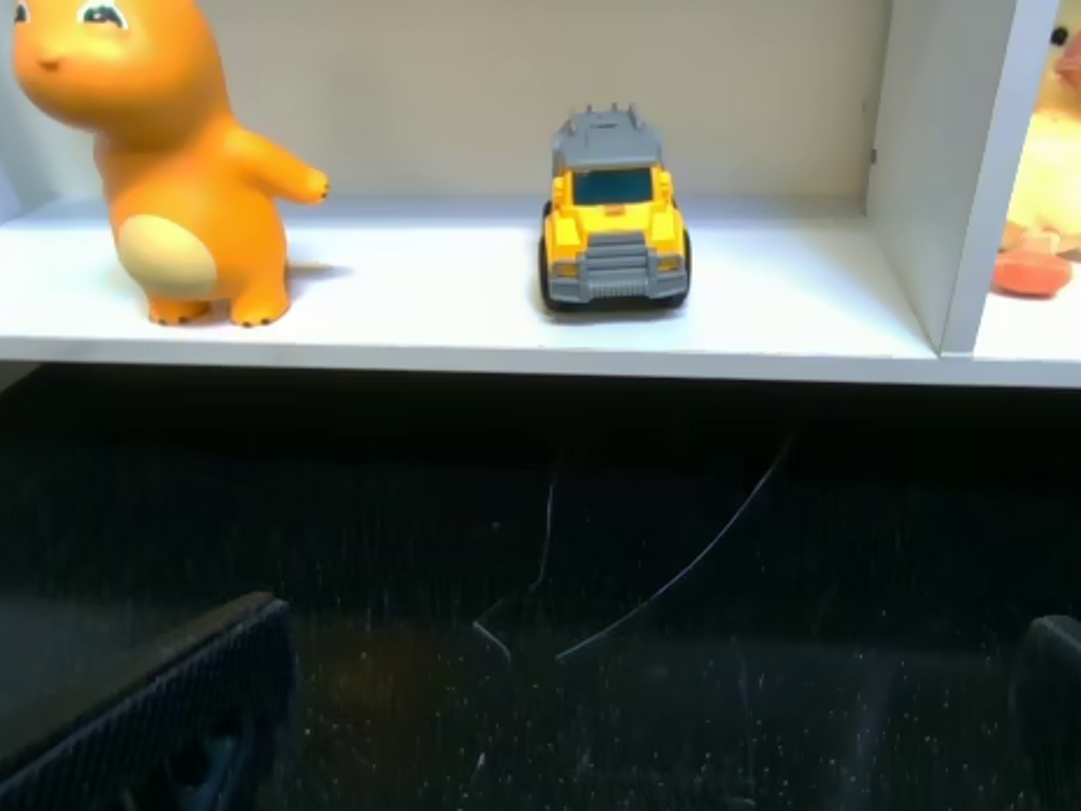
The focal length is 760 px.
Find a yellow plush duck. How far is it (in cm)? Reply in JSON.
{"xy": [1075, 164], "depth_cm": 32.4}
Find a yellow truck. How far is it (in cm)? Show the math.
Location: (613, 245)
Opposite edges: (543, 210), (676, 204)
Apparent size = √((676 − 543)² + (210 − 204)²) = 133 px
Real size ≈ 5.5 cm
Distance = focal length × real size ÷ apparent size = 760 × 5.5 ÷ 133 = 31.4 cm
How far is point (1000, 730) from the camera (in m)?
0.252
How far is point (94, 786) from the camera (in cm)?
6.4
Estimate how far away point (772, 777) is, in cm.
24.1
